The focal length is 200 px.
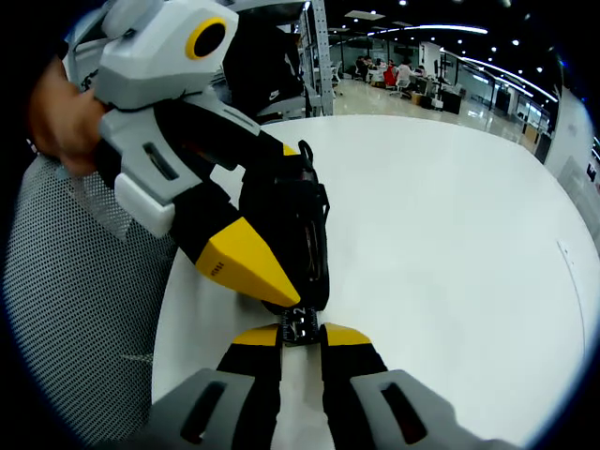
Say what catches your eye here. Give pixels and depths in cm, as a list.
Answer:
- tape measure (300, 325): 11.2 cm

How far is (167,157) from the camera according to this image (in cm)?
6.6

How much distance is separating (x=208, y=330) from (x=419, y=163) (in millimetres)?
327

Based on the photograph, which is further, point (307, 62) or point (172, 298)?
point (307, 62)

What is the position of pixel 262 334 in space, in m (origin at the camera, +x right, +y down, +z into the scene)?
(-0.020, 0.052, 0.090)

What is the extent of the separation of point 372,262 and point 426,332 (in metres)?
0.073

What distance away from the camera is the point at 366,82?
13.131ft

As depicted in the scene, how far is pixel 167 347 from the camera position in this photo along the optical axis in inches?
4.56

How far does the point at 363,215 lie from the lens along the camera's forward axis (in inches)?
7.45

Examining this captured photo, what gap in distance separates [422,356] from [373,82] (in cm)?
551.9

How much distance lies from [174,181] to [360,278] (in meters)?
0.137

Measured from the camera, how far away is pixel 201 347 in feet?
0.388

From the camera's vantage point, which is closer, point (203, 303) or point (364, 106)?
point (203, 303)

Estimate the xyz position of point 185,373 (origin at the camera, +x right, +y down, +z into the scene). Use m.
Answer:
(-0.090, 0.109, 0.102)

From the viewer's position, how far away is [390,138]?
307mm

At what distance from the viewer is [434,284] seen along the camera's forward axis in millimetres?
132

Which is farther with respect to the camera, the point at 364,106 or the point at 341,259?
the point at 364,106

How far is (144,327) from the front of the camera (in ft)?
0.438
